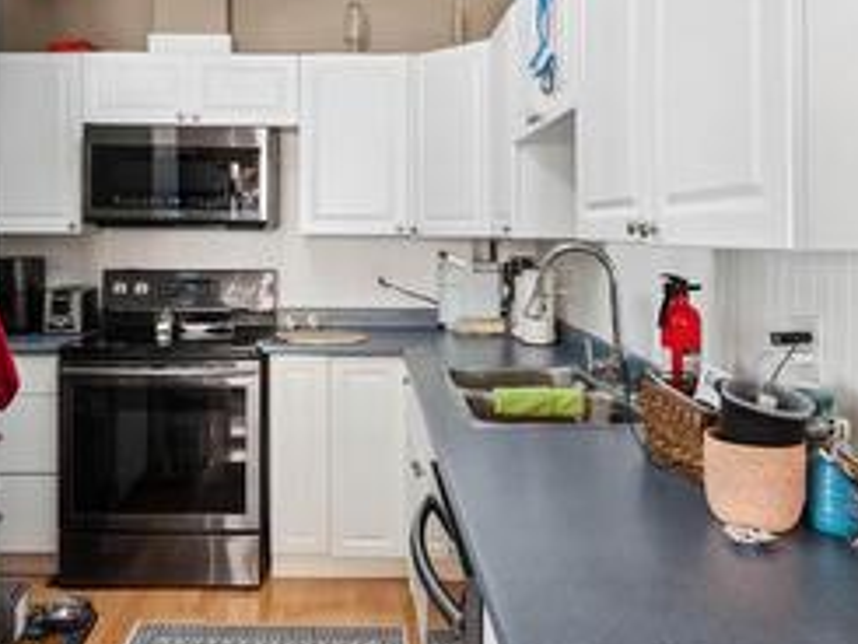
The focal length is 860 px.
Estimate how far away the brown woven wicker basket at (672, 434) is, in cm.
163.3
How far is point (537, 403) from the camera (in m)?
2.199
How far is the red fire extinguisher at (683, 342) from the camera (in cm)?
203.1
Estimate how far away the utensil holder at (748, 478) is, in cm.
128.7
